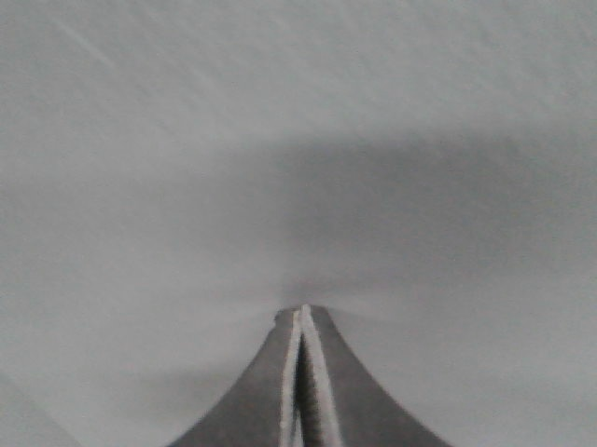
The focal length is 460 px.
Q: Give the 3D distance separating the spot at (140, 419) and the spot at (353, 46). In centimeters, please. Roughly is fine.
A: about 13 centimeters
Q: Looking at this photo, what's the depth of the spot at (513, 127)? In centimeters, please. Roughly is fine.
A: about 9 centimeters
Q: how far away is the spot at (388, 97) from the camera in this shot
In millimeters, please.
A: about 92 millimeters
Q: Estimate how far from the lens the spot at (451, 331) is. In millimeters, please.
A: about 120 millimeters
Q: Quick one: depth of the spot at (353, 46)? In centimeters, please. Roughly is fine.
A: about 9 centimeters
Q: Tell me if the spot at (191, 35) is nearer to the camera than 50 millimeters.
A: no
